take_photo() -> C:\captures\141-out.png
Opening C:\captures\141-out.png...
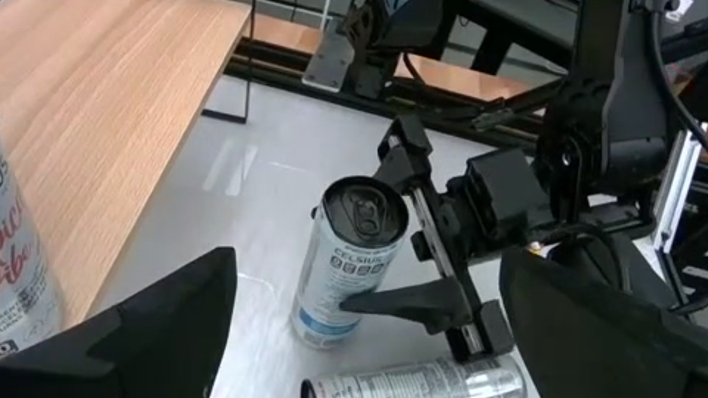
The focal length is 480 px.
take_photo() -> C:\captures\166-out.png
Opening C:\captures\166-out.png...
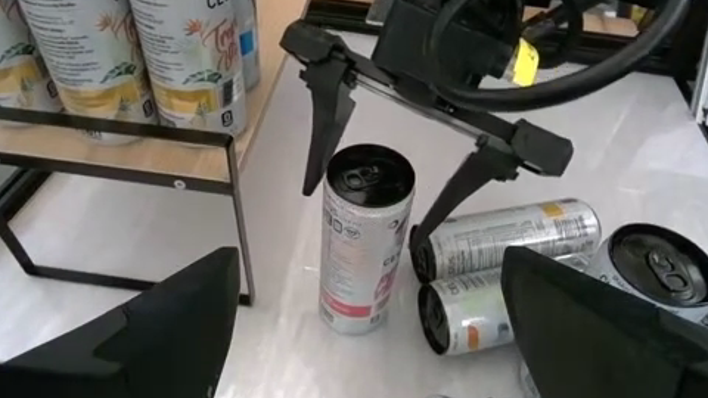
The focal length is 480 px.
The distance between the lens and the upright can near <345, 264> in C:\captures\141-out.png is 29.6 cm.
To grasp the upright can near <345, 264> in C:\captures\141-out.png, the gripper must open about 5.4 cm.
